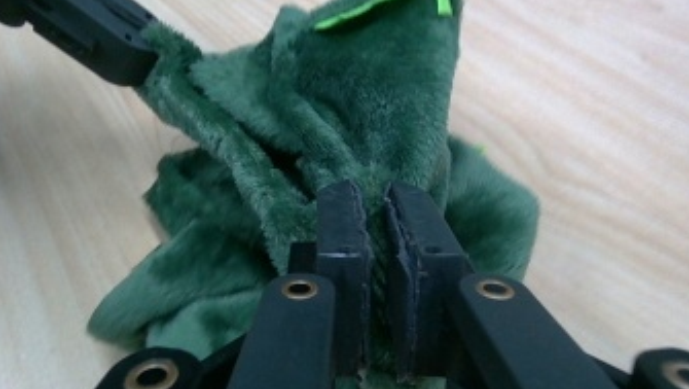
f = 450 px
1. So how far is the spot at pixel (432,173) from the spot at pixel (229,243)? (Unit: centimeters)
Approximately 7.8 centimeters
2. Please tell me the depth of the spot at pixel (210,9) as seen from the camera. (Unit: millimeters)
Approximately 315 millimeters
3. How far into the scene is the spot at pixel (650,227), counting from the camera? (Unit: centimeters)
Approximately 19.0 centimeters
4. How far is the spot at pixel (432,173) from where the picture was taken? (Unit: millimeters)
Approximately 104 millimeters
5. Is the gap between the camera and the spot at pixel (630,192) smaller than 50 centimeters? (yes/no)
Yes
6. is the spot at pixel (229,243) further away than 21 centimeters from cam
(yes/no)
No
